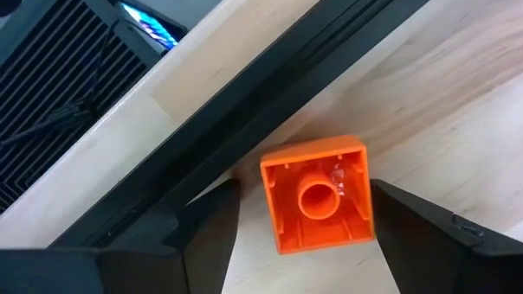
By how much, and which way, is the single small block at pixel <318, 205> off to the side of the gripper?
right: 0.1 inches
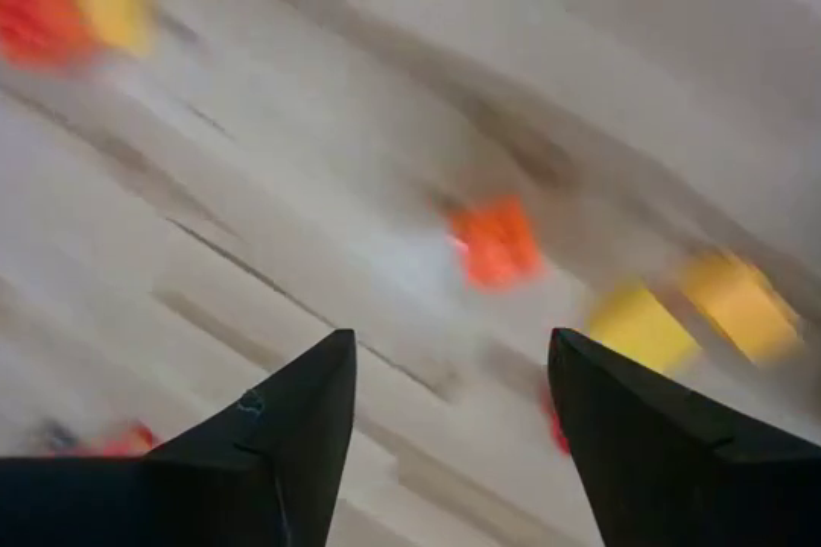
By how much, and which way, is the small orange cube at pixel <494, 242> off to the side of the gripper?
right: 0.9 inches
